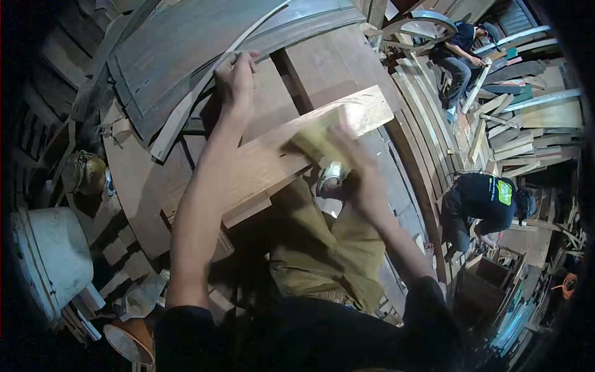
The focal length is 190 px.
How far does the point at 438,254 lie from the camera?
1.291m

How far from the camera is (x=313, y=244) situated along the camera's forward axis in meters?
0.474

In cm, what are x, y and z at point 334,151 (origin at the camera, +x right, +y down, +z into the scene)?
(4.9, -4.9, 28.2)

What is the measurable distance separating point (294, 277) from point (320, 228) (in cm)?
15.2

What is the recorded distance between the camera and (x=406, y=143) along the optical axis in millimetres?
1060

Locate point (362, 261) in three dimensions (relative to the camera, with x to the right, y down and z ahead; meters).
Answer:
(0.165, 0.210, 0.468)

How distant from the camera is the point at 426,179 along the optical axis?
109.3cm

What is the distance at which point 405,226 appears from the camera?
4.016ft

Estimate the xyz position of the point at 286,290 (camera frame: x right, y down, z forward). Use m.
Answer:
(-0.038, 0.261, 0.417)

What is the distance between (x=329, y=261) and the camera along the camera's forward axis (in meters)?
0.451

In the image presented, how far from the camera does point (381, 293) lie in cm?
44.8

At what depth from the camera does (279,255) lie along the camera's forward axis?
0.454 m

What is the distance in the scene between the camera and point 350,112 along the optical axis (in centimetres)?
31.5
